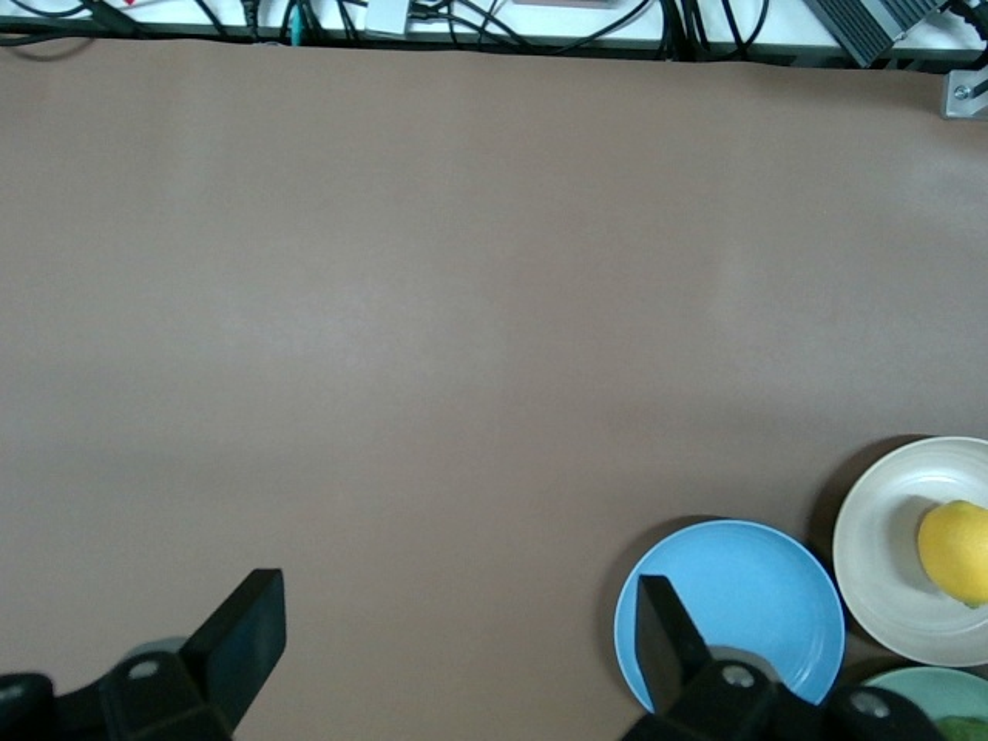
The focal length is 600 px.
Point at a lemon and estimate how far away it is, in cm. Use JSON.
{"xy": [957, 551], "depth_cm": 47.0}
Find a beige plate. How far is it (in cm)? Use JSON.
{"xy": [880, 542], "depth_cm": 52.3}
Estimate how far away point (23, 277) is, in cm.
57.8
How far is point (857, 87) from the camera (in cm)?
53.6
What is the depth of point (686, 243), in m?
0.543
